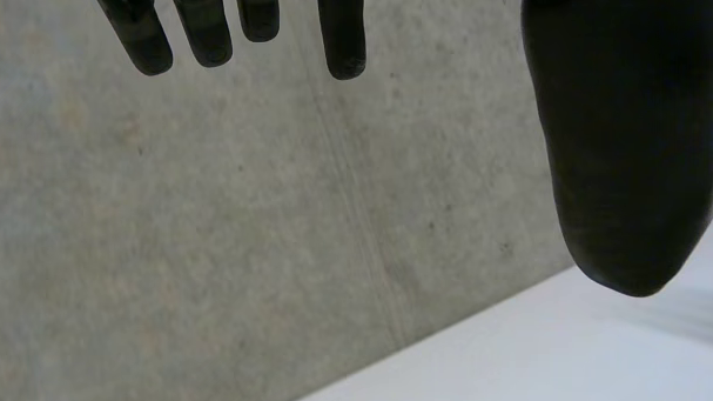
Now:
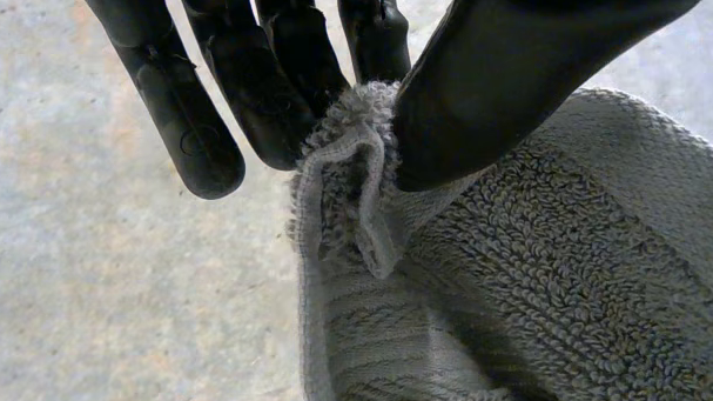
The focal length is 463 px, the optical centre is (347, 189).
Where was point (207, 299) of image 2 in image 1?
[191, 238]
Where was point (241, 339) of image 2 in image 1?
[229, 264]
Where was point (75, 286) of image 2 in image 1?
[77, 253]
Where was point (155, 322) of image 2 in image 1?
[153, 266]
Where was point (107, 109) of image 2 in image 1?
[47, 91]
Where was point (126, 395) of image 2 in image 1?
[147, 326]
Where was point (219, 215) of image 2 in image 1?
[180, 163]
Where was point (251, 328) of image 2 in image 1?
[236, 253]
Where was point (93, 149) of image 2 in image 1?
[48, 133]
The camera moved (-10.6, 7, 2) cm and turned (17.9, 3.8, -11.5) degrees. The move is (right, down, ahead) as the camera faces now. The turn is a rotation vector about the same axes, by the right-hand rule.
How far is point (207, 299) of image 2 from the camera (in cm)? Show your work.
In image 1: (191, 238)
Lens distortion: small
Without the rotation = (191, 238) rotated by (-17.9, -3.8, 11.5) degrees = (119, 357)
Shift in x = 119 - 207 = -88 px
Pixels from centre = 119 - 347 = -228 px
Depth = (focal length × move right - pixels from centre × move ahead) / shift = (463 × (-10.6) - (-228) × 2) / (-88) = (-4907.8 - (-456)) / (-88) = -4451.8 / (-88) = 50.6 cm
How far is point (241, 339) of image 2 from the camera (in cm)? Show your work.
In image 1: (229, 264)
Lens distortion: small
Without the rotation = (229, 264) rotated by (-17.9, -3.8, 11.5) degrees = (152, 395)
Shift in x = 152 - 241 = -89 px
Pixels from centre = 152 - 347 = -195 px
Depth = (focal length × move right - pixels from centre × move ahead) / shift = (463 × (-10.6) - (-195) × 2) / (-89) = (-4907.8 - (-390)) / (-89) = -4517.8 / (-89) = 50.8 cm
